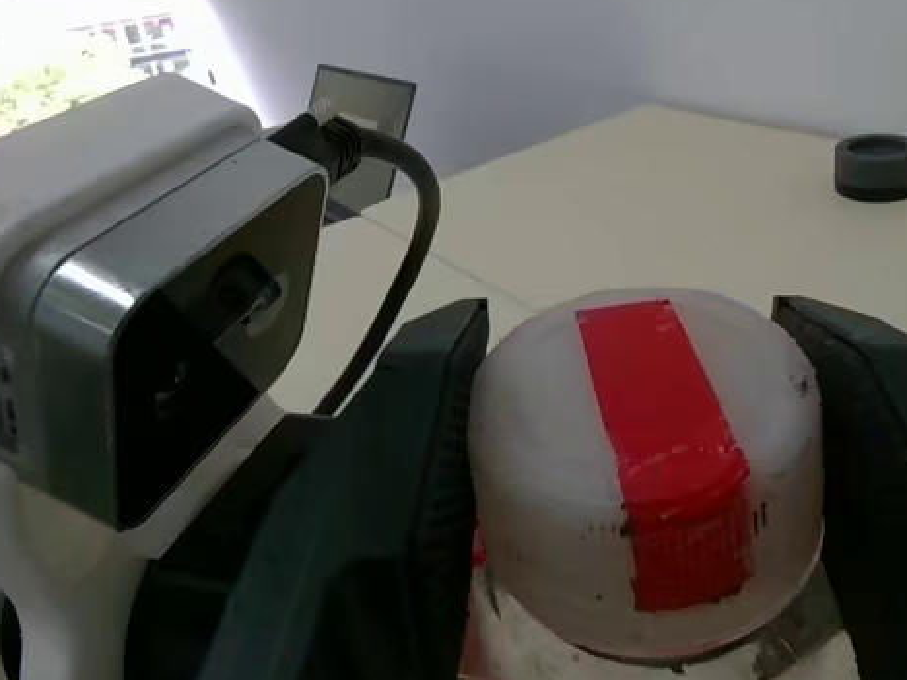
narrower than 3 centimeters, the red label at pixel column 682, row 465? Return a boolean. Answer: True
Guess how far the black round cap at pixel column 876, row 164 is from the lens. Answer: 55.8 centimeters
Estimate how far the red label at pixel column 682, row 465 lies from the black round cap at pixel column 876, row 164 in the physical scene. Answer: 54.3 centimeters
